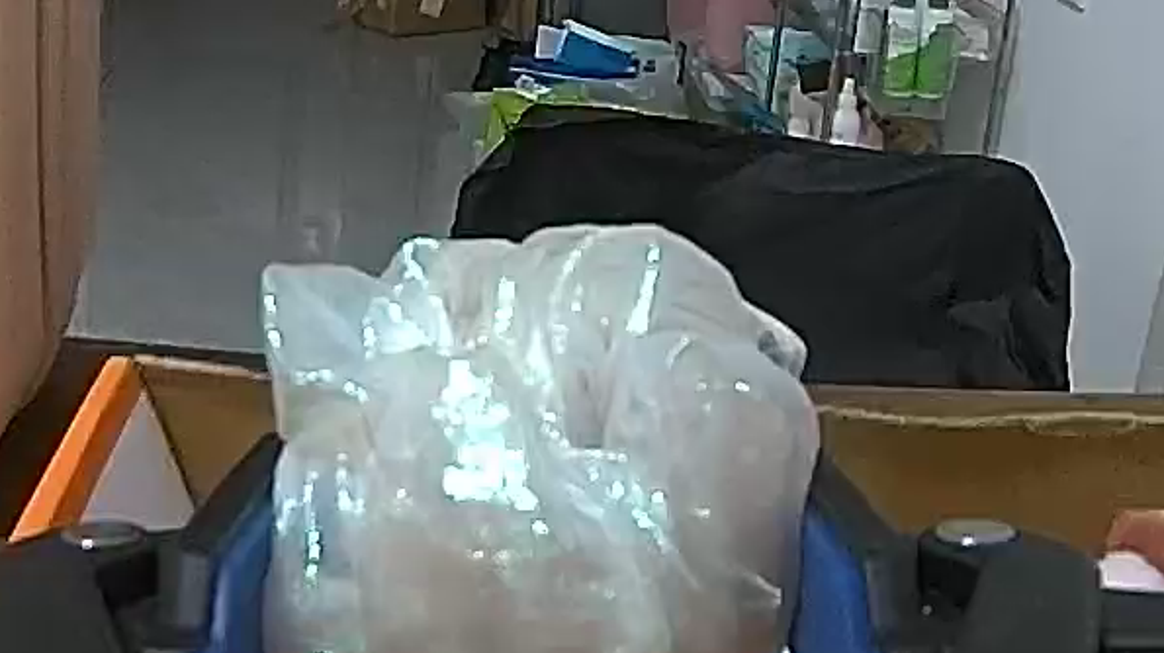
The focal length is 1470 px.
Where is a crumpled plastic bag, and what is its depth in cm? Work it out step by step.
Location: (537, 528)
Endpoints: (274, 532), (799, 532)
Apparent size = 799 − 274 = 525 px
Actual size ≈ 4.4 cm
Depth = focal length × actual size / apparent size = 1470 × 4.4 / 525 = 12.3 cm
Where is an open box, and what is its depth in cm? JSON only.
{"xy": [1045, 421], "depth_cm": 34.5}
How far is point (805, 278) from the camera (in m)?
1.145
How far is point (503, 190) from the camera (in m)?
1.148
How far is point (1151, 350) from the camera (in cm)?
141.8
